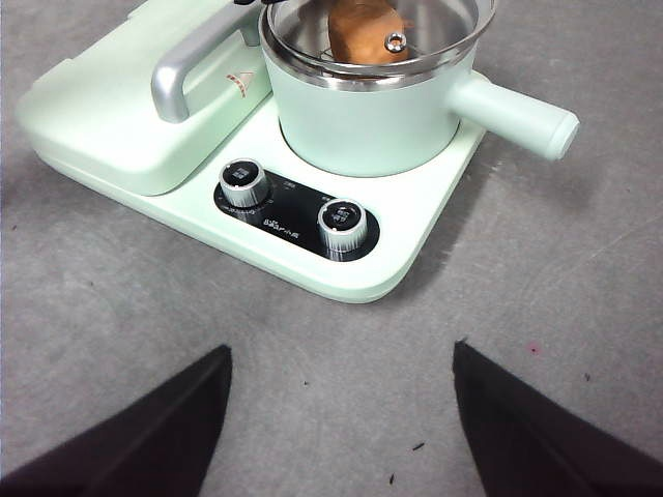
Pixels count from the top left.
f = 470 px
Prompt: How do I get my jaws over to the small steamer at (362, 115)? Need all three directions.
Response: 1.4 centimeters to the right; 4.1 centimeters up; 22.0 centimeters forward

Prompt: Fingertips to the potato at (364, 29): how far?
Response: 27.4 centimeters

